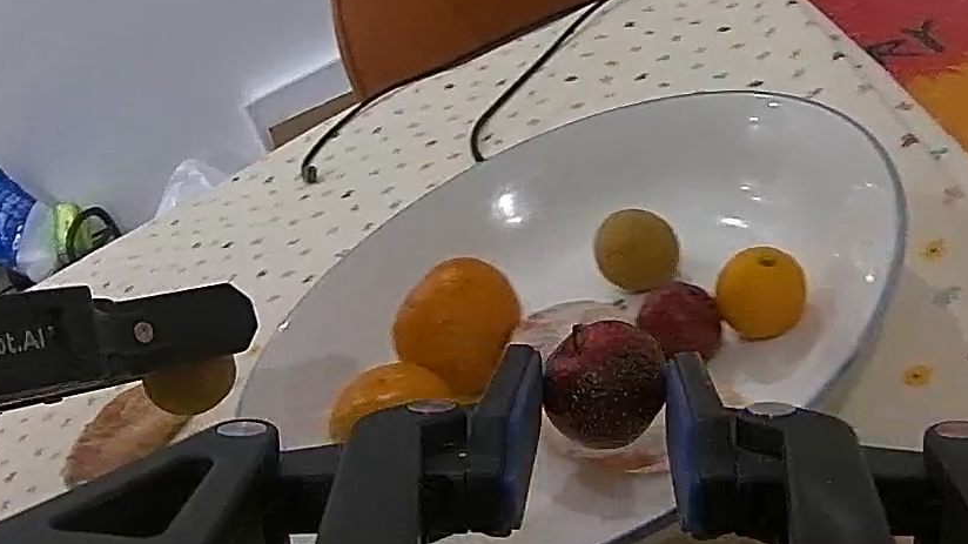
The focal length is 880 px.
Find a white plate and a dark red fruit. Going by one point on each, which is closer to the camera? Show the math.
White plate: at (738, 170), depth ≈ 29.0 cm
Dark red fruit: at (607, 367), depth ≈ 13.3 cm
Depths: 13.3 < 29.0
Answer: dark red fruit
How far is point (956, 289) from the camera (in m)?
0.228
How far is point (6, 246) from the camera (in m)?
1.650
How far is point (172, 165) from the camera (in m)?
1.843
